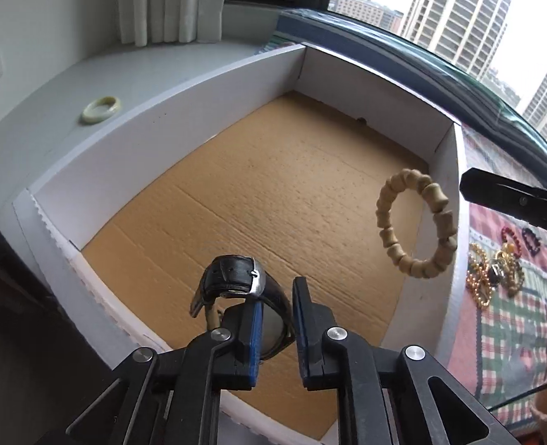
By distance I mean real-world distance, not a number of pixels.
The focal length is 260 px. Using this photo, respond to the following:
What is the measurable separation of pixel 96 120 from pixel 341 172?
411mm

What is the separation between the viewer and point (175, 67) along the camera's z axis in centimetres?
47.4

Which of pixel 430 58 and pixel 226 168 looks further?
pixel 430 58

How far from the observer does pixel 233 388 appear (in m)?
0.067

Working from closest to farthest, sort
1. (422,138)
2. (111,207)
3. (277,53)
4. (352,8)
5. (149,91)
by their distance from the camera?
(111,207) < (277,53) < (422,138) < (149,91) < (352,8)

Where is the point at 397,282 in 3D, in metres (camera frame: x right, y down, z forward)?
(0.134, 0.066, 0.248)

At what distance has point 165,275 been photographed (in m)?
0.214

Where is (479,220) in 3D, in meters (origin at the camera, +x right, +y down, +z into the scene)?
(0.358, -0.003, 0.338)

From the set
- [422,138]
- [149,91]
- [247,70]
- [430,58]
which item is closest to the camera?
[247,70]

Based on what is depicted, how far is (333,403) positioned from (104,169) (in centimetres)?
28.9

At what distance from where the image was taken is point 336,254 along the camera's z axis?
10.08 inches

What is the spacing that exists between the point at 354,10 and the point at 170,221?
0.821 m

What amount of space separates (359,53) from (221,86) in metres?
0.496

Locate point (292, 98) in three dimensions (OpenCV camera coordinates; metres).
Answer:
(0.035, -0.223, 0.422)

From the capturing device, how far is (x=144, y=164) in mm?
241

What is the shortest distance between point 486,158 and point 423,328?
1.955ft

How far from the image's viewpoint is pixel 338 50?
0.562m

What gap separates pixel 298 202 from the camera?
28.6 cm

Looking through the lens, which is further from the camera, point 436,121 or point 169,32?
point 169,32

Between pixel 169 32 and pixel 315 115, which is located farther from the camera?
pixel 169 32

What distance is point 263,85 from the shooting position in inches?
13.82

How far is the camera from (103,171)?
0.194 m

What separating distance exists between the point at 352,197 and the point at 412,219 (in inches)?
3.55
